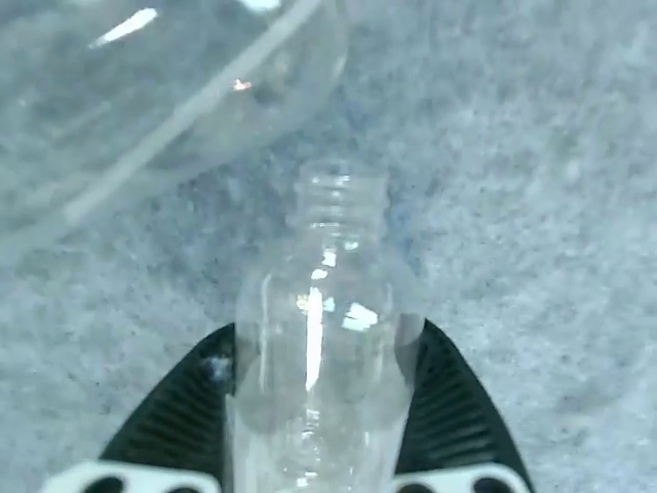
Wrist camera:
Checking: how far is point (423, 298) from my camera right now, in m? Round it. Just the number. 0.12
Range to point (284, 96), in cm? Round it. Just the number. 10
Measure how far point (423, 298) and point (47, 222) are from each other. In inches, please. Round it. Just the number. 4
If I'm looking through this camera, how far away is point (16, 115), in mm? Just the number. 107
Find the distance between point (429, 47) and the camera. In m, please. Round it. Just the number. 0.10
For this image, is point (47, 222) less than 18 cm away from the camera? Yep.
